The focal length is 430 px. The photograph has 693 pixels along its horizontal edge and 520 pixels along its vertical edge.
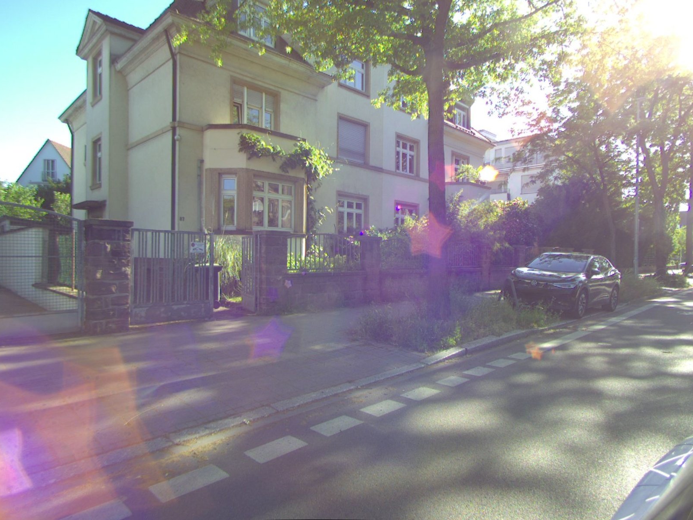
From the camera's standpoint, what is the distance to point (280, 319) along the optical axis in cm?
858

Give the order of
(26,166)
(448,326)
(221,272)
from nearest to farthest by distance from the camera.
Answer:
(448,326) < (221,272) < (26,166)

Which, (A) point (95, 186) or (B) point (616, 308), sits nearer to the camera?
(B) point (616, 308)

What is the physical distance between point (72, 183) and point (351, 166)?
1455 centimetres

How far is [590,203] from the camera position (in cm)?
2655

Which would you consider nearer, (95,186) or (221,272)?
(221,272)

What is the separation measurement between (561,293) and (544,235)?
19.0 meters

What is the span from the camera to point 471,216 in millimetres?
21774

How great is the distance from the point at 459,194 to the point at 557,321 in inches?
557

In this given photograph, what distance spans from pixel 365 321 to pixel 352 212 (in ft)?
38.9

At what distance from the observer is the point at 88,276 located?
6.78 m

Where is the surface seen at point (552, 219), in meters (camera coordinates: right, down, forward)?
(12.75, -2.44, 27.70)

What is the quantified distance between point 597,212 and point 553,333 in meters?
22.2

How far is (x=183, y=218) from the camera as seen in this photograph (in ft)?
42.4

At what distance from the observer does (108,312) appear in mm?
6841

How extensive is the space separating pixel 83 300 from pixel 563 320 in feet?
33.0

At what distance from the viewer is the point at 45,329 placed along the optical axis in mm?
6370

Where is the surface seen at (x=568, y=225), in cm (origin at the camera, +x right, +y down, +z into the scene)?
(1356, -202, 2726)

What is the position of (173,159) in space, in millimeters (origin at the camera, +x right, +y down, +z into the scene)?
(-5333, -2969, 12855)

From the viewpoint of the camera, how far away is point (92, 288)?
6700mm

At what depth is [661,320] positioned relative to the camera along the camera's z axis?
1082cm

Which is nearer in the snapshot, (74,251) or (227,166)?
(74,251)

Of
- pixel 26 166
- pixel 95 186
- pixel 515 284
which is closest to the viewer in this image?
pixel 515 284
